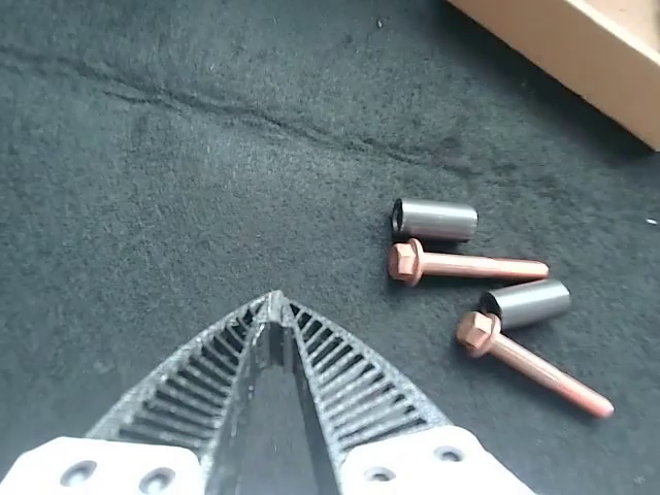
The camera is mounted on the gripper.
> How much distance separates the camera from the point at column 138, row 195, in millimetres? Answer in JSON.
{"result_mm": 227}
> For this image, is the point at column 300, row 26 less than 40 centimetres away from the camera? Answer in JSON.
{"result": true}
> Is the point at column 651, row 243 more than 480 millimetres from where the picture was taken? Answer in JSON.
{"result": false}
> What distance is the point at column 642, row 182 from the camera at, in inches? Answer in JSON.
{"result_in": 9.9}
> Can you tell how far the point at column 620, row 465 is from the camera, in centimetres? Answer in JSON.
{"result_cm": 19.0}
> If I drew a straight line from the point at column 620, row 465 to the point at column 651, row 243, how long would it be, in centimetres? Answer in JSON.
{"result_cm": 11.0}
